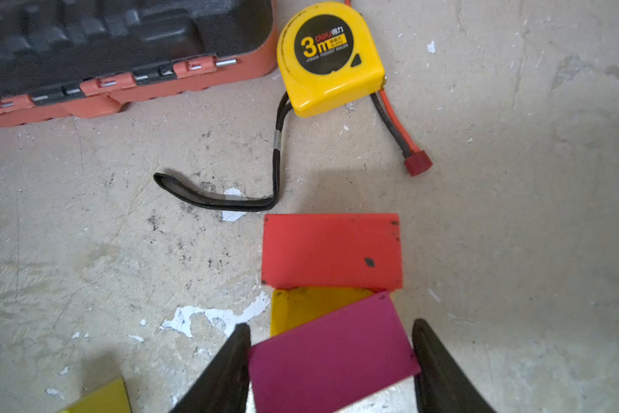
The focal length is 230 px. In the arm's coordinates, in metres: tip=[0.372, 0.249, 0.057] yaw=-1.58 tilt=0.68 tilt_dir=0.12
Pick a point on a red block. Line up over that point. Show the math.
Red block: pixel (332, 250)
Going straight down, the gripper lands at: (323, 337)
Gap right in the image ≈ 0.004 m
Gap up in the image ≈ 0.032 m
Image right, in the arm's axes = (cos(yaw), sin(yaw)) = (cos(-1.58), sin(-1.58)) = (-0.009, -1.000)
Image up, in the arm's axes = (-sin(yaw), cos(yaw)) = (1.000, -0.009)
Move = gap right × image right + gap up × image up = 0.004 × (-0.009, -1.000) + 0.032 × (1.000, -0.009) = (0.032, -0.004) m
Goal = tip + move = (0.372, 0.249) + (0.032, -0.004) = (0.404, 0.245) m
Length of the move = √(0.032² + (-0.004)²) = 0.032 m
Lined up before moving (within 0.02 m)? 0.032 ≥ 0.02, so no
